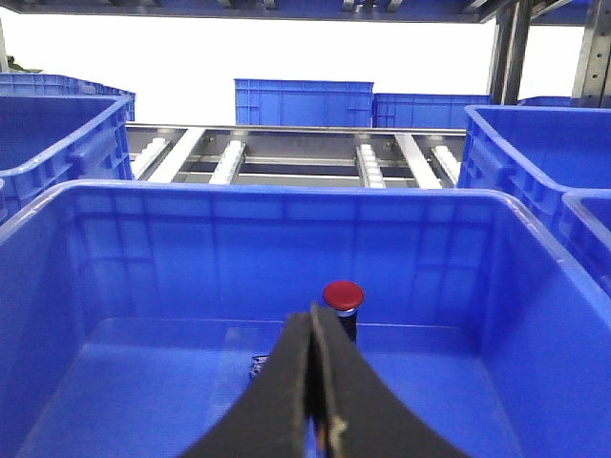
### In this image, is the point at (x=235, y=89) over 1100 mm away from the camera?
Yes

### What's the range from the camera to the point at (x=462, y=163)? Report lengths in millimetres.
Maybe 726 mm.

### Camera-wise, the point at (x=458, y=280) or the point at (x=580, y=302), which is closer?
The point at (x=580, y=302), it seems.

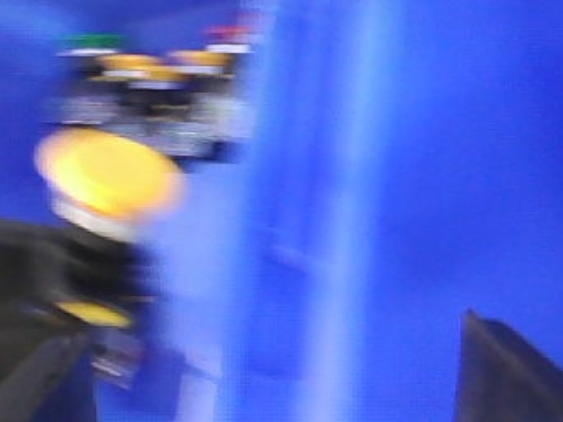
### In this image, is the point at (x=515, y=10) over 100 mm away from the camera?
Yes

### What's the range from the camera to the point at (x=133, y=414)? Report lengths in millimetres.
Maybe 539 mm.

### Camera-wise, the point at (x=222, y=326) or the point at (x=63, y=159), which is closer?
The point at (x=63, y=159), it seems.

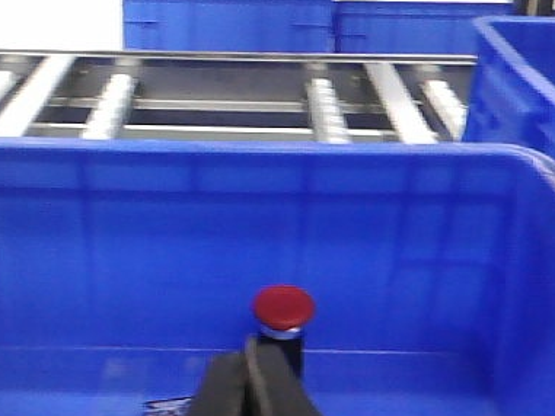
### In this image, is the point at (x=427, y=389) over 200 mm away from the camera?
Yes

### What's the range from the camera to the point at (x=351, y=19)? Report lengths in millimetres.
Maybe 1736 mm.

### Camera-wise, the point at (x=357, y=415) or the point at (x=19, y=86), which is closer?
The point at (x=357, y=415), it seems.

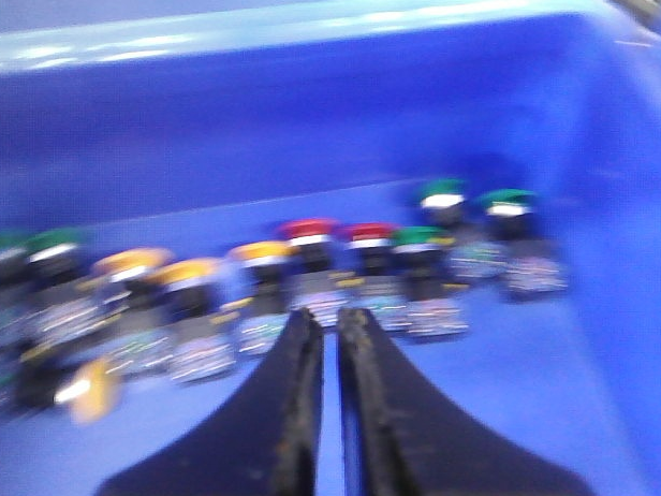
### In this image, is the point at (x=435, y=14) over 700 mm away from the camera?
No

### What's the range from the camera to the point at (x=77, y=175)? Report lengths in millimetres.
Maybe 328 mm.

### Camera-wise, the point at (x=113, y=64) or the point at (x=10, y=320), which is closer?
The point at (x=113, y=64), it seems.

